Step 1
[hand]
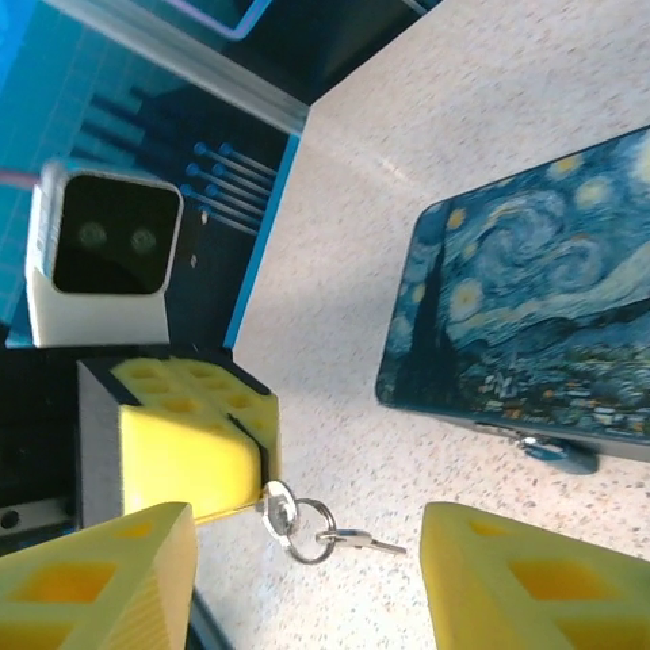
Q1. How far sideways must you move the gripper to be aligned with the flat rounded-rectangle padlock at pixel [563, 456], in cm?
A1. 12.4 centimetres to the right, approximately.

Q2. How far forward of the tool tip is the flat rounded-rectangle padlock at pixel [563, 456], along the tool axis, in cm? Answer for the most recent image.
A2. 13.2 centimetres or so.

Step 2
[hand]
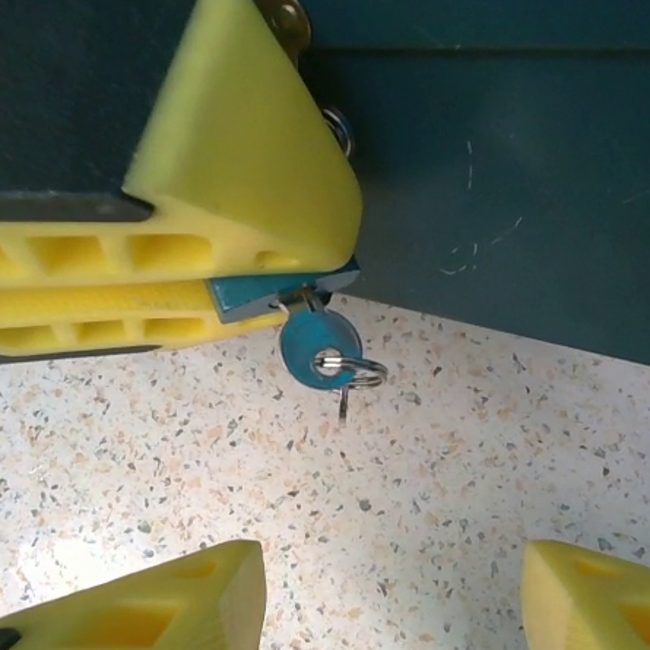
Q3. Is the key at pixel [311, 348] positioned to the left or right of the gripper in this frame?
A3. Hmm, left.

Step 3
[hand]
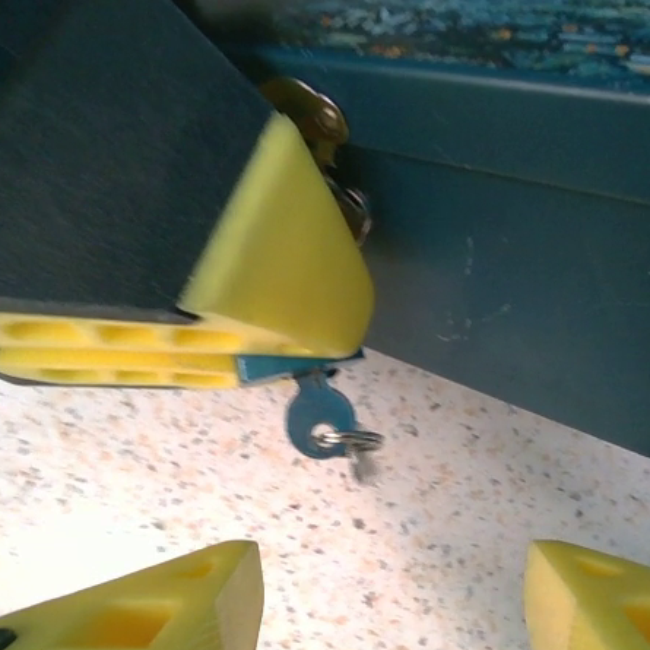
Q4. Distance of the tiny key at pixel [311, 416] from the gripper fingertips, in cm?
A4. My estimate: 3.3 centimetres.

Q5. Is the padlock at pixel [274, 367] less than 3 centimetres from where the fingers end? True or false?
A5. false

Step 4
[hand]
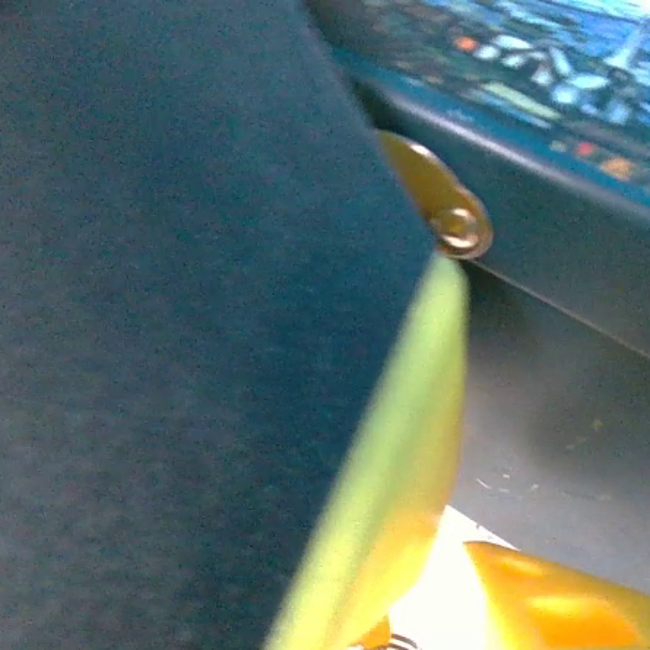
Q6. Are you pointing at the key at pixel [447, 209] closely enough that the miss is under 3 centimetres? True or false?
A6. false

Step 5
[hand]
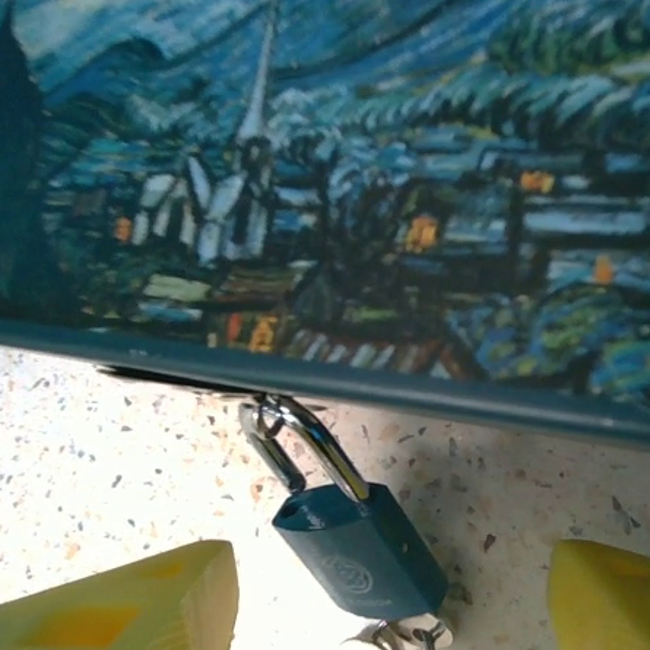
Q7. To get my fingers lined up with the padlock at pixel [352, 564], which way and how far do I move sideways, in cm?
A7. It's 0.7 centimetres to the left.

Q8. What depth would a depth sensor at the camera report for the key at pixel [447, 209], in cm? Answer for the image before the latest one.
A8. Maybe 7.1 centimetres.

